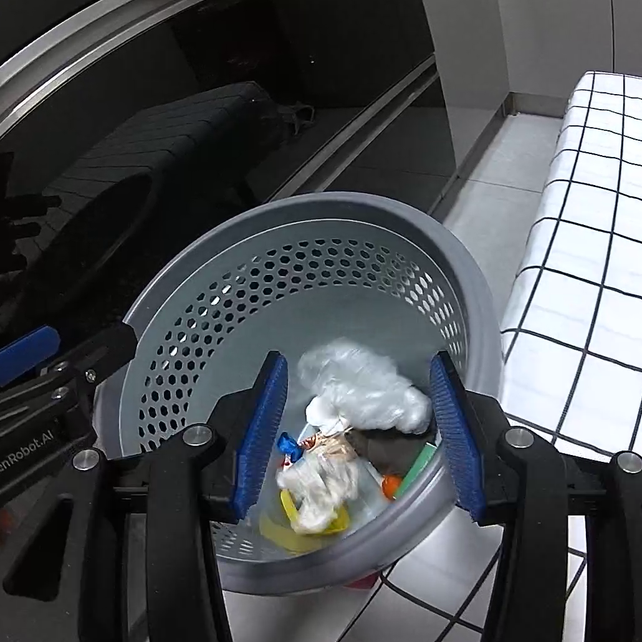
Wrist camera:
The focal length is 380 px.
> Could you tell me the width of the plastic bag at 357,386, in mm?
Somewhere near 86 mm.
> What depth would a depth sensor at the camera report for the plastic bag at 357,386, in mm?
382 mm, roughly.
